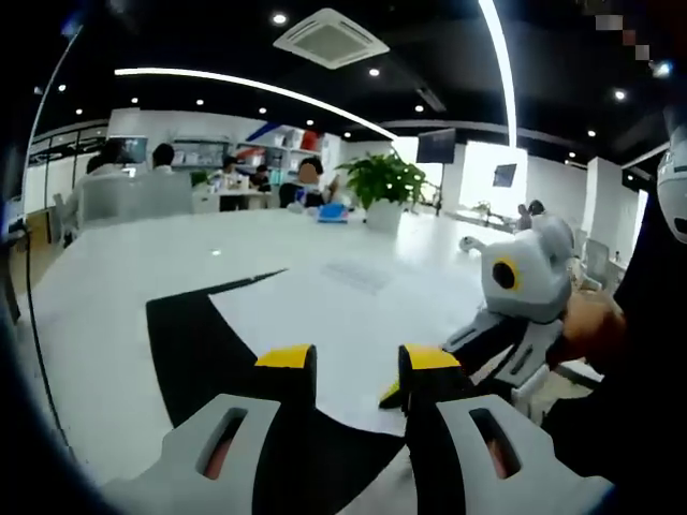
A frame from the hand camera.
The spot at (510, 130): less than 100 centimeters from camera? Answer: no
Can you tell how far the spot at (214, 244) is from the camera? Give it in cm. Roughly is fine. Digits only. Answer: 50
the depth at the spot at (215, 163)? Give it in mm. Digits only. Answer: 4046
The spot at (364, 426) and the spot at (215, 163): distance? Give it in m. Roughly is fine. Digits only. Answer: 5.37
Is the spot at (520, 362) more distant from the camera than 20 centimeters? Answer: no
